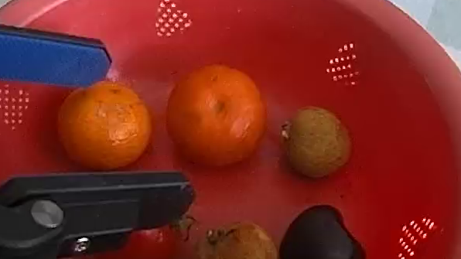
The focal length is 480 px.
Teleop here, how wide is the brown fruit seen at (313,138) so I can set the jaws, in centimetres? Around 2.7 cm.
Is it the tomato seen at (150,250) or the brown fruit seen at (313,138) that's farther from the camera? The brown fruit.
